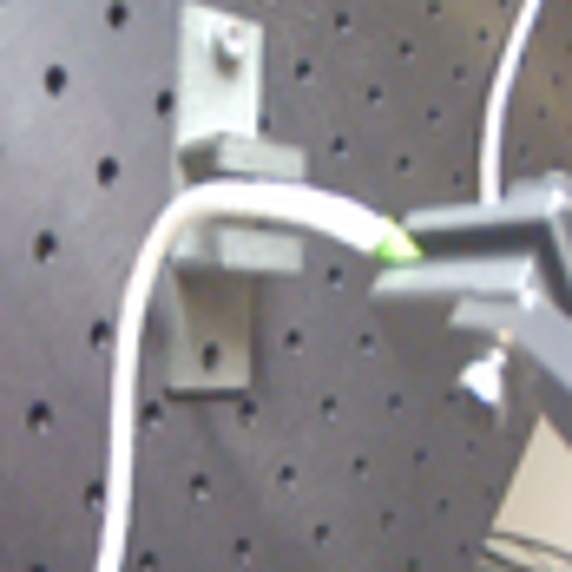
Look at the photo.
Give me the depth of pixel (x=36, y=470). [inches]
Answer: 7.0in.
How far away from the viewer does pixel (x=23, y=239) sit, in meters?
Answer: 0.176m.
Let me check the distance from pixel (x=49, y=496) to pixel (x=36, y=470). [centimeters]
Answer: 0.7cm.
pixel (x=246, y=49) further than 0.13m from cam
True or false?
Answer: True.
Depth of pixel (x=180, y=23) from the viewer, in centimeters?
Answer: 20.4cm.
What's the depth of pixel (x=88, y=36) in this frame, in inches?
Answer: 7.3in.
